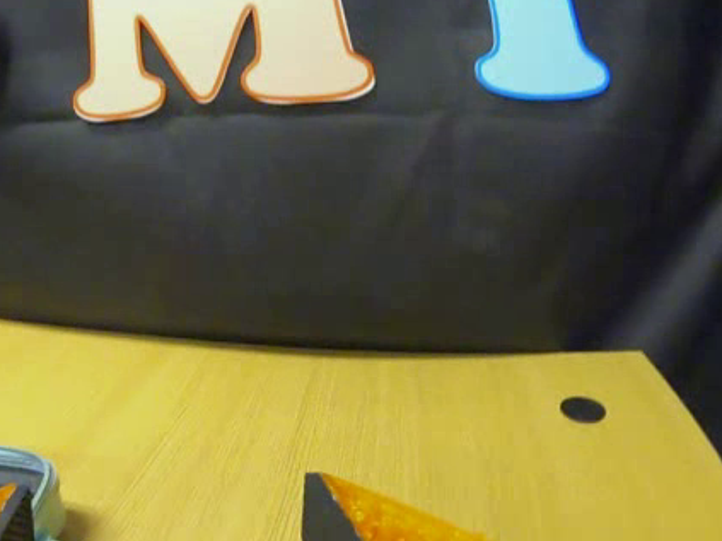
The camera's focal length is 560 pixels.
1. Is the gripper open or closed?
It's unclear, because the gripper's jaws can't be made out fully in the photo.
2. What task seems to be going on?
No particular task is clear, though the camera is looking across a tabletop with an object partly in view at the left edge.
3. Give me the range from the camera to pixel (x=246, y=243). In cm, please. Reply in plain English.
In camera coordinates, pixel (x=246, y=243) has a depth of 64.1cm.
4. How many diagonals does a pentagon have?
A pentagon has five diagonals.
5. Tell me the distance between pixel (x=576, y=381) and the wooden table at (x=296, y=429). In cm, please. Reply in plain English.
Between pixel (x=576, y=381) and the wooden table at (x=296, y=429), the distance is 36.2cm.
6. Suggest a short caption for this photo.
Wooden tabletop before a black backdrop with large letters
